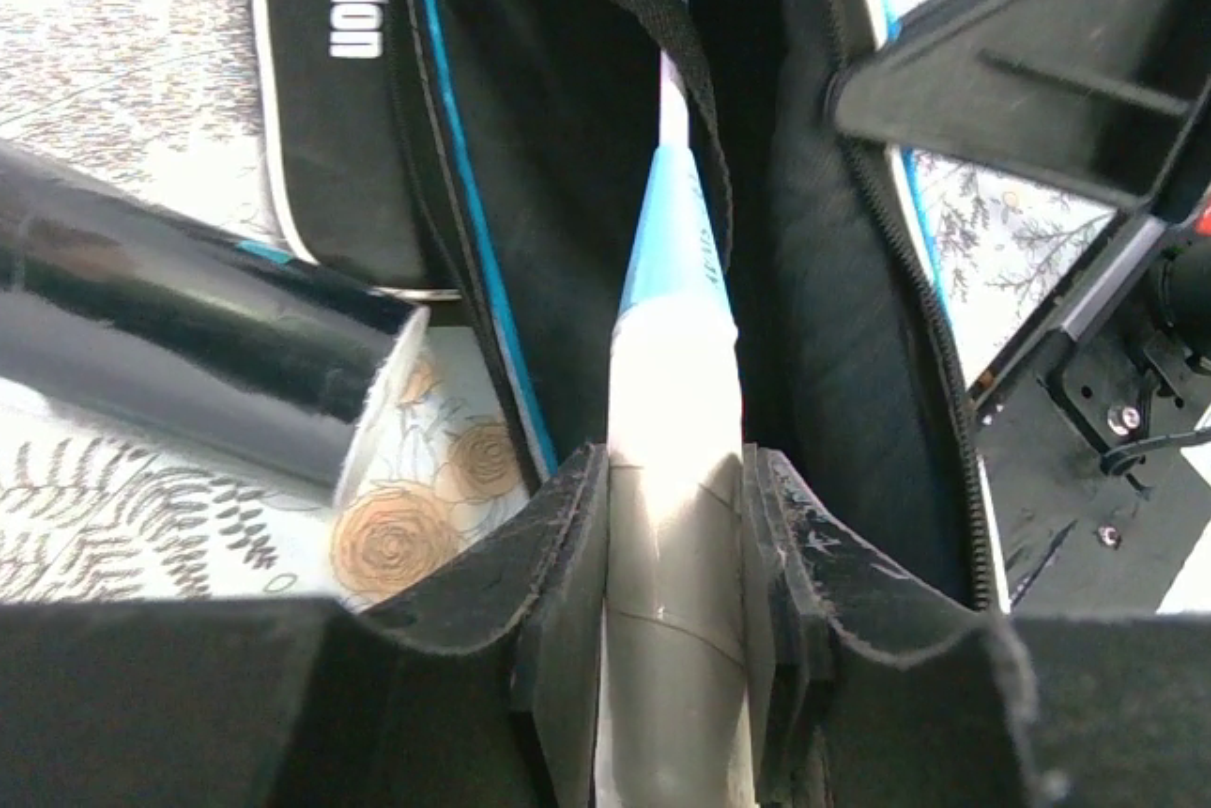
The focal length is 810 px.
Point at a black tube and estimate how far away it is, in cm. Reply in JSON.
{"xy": [76, 292], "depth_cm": 20.5}
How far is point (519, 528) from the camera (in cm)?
10.1
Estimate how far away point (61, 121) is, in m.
0.26
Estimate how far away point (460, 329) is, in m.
0.29
